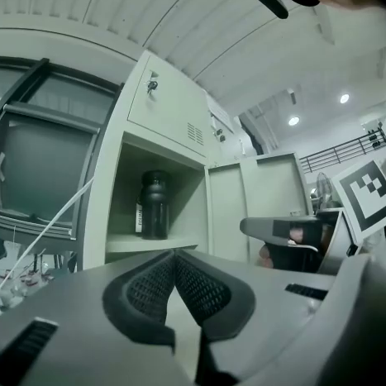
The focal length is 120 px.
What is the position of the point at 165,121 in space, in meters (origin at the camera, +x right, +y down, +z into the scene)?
(-0.069, -0.193, 0.299)

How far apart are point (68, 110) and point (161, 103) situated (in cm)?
123.1

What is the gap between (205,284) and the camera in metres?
0.074

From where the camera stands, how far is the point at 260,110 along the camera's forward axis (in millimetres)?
4113

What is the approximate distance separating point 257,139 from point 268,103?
1.828 meters

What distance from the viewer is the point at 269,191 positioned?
0.305 meters

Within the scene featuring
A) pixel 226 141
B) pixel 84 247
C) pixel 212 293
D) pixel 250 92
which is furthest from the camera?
pixel 250 92

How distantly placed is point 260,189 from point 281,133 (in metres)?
7.046

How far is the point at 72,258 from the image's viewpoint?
567 mm

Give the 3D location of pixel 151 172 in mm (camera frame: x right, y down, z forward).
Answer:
(-116, -59, 338)

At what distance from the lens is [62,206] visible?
0.576 metres

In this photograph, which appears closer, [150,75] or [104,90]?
[150,75]

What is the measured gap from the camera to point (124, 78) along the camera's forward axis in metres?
0.941

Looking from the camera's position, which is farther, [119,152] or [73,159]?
[73,159]

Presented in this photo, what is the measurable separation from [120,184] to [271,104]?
5.792 metres

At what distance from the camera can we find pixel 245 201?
0.321m

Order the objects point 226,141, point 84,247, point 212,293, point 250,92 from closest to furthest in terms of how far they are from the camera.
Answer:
point 212,293
point 84,247
point 226,141
point 250,92

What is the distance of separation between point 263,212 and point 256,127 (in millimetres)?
5946

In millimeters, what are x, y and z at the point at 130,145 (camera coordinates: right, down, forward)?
(-144, -112, 259)

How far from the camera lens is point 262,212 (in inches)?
11.74

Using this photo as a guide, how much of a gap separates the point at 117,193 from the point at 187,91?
560 mm

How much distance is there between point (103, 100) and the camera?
95.3 centimetres
